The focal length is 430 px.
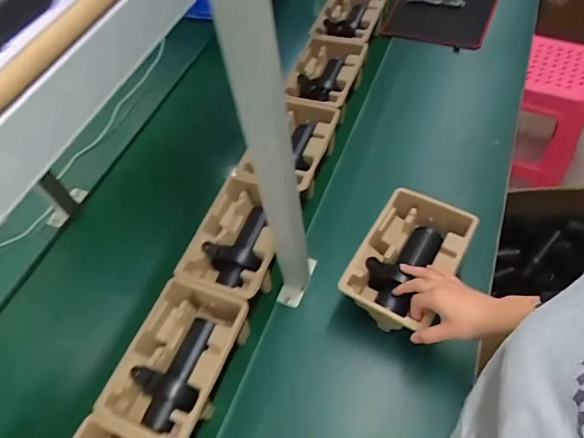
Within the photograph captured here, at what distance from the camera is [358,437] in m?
0.82

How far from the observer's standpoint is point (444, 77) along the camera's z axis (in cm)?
110.0

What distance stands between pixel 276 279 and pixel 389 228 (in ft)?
0.73

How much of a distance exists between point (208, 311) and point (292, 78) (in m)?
0.53

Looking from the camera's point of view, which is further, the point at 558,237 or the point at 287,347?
the point at 558,237

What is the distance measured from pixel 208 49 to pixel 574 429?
827 millimetres

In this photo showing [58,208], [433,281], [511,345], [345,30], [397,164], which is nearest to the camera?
[511,345]

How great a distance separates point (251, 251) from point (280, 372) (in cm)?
23.9

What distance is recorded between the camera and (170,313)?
27.58 inches

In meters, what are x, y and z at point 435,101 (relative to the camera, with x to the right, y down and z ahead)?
(0.376, -0.309, 1.139)

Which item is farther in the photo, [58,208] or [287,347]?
[58,208]

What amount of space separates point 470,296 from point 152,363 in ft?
1.51

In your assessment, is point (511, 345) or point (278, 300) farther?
point (278, 300)

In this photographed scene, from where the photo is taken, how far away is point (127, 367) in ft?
2.12

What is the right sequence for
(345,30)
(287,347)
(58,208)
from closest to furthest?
(287,347) < (58,208) < (345,30)

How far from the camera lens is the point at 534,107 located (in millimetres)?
1249

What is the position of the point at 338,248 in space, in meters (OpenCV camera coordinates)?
(0.111, 0.069, 1.029)

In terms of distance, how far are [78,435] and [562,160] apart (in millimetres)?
1444

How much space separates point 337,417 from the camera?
0.82 meters

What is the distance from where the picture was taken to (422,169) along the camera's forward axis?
1.27 metres

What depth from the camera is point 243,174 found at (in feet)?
2.66

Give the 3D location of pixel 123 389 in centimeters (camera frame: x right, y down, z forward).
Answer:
(-24.6, 25.0, 63.6)

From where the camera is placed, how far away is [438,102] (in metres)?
1.15
